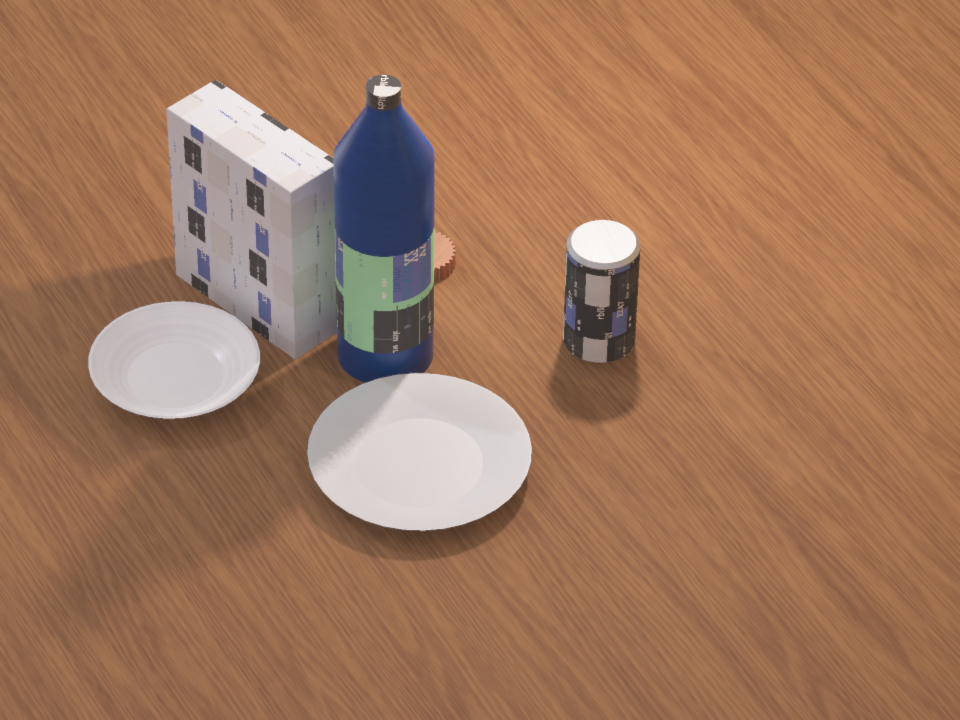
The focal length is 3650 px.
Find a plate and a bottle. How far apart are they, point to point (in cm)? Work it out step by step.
Plate: at (174, 359), depth ≈ 330.8 cm
Bottle: at (384, 239), depth ≈ 317.3 cm
Difference across the image ≈ 22.0 cm
Depth difference = 330.8 - 317.3 = 13.5 cm
Distance = √(difference across the image² + depth difference²) = √(22.0² + 13.5²) = 25.8 cm
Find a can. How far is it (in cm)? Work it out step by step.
Position in the image: (601, 291)
Edge pixels: (599, 362), (604, 220)
Size in pixels = √((604 - 599)² + (362 - 220)²) = 142 px
True size ≈ 13.2 cm
Distance = focal length · true size / size in pixels = 3650 · 13.2 / 142 = 339.3 cm
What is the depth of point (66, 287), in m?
3.383
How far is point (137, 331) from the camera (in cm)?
332.1
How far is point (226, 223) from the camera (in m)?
3.284
